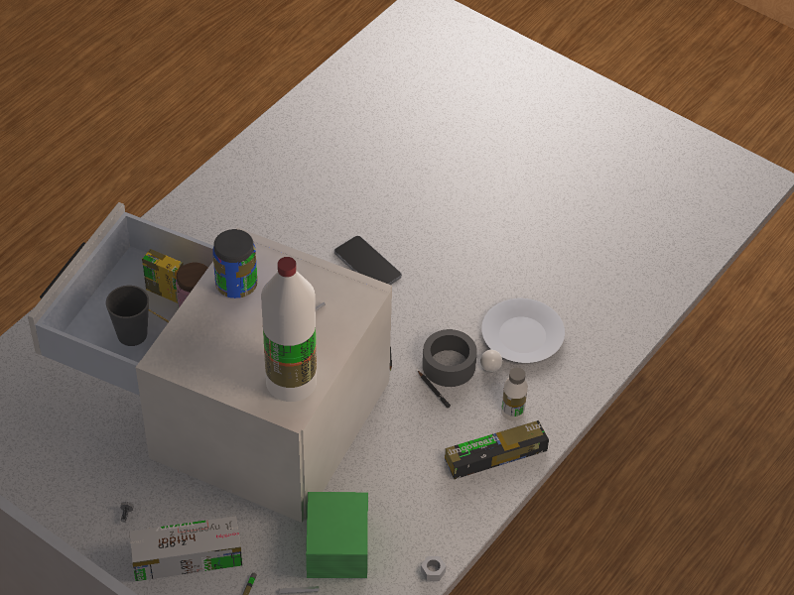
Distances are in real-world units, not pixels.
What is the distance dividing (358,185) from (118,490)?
0.890m

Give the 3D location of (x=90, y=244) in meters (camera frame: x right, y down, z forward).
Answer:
(-0.569, -0.099, 3.279)

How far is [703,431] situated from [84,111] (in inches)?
73.80

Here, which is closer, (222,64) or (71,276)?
(71,276)

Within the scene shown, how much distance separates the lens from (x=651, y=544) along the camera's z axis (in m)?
3.926

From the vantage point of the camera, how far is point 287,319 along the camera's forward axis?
2.860 meters

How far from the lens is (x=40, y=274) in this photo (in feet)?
14.418

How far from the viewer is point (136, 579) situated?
310.9 cm

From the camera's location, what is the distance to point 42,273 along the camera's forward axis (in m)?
4.397

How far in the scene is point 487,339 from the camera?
3.461 metres

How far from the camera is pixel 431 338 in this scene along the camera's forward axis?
342.0 centimetres

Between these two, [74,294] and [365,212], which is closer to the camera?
[74,294]

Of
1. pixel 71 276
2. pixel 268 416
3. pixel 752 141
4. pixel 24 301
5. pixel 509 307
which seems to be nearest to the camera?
pixel 268 416

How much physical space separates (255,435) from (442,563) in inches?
15.99

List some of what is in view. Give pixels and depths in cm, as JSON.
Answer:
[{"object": "ball", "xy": [491, 360], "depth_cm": 340.1}, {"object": "box", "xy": [186, 548], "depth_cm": 308.4}]

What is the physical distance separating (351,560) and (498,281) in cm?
75.8

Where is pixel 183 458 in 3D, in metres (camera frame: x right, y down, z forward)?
(-0.391, 0.295, 3.226)

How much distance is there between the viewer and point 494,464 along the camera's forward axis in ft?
10.761
